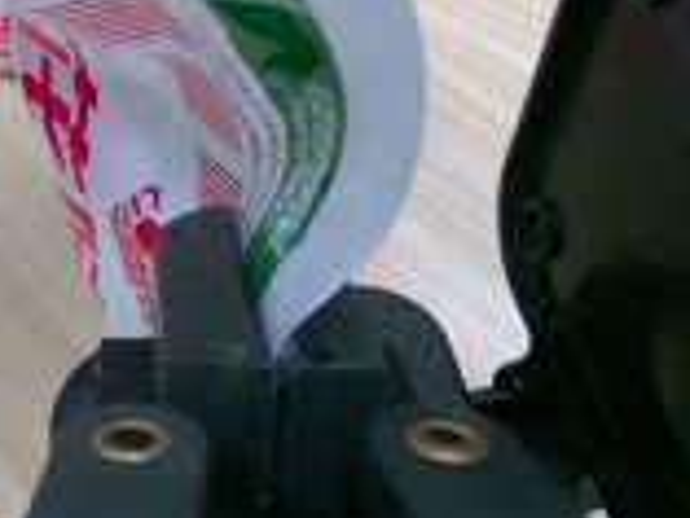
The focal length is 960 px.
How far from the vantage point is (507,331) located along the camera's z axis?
271 millimetres

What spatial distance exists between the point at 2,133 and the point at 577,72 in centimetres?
24.8

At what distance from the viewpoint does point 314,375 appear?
0.08 metres

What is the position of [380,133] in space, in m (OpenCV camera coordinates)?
(0.003, -0.010, 0.081)

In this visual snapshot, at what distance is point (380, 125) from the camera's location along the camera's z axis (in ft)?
0.26

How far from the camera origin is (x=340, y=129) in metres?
0.08

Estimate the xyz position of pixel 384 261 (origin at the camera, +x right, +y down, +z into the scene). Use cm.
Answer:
(1.0, 0.0, 28.9)

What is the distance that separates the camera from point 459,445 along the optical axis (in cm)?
7.8

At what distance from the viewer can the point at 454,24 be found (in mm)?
348

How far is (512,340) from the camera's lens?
0.27m

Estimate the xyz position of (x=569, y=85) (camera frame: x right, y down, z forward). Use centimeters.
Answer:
(3.2, -2.6, 14.8)

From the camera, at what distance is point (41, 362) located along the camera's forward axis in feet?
0.90

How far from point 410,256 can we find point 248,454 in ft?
0.69

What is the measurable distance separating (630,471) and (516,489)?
0.227 feet

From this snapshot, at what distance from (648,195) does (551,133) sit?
0.03 m

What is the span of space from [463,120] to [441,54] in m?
0.03

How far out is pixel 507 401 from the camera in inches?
6.30
